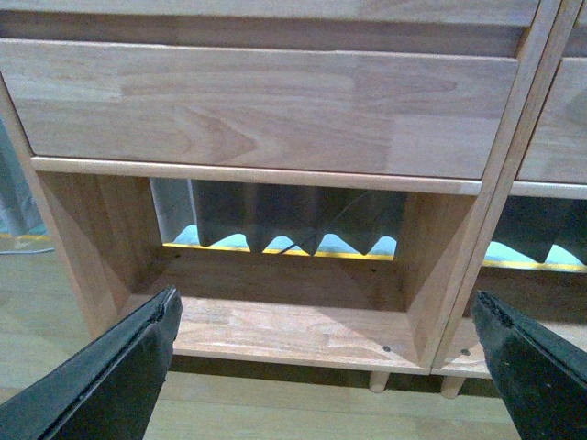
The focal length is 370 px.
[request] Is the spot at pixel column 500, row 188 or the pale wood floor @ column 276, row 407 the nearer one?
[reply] the spot at pixel column 500, row 188
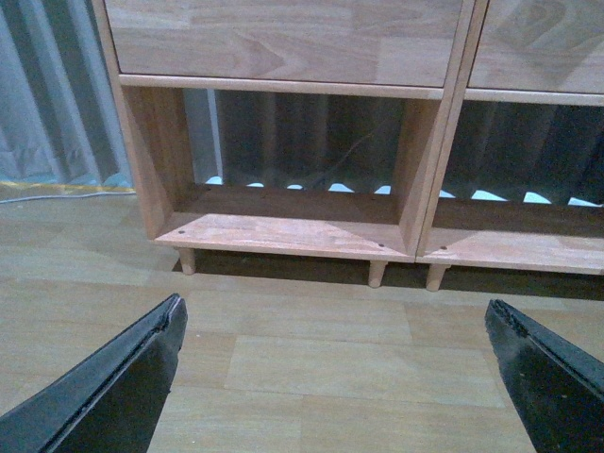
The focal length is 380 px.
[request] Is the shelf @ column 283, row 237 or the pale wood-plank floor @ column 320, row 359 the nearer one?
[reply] the pale wood-plank floor
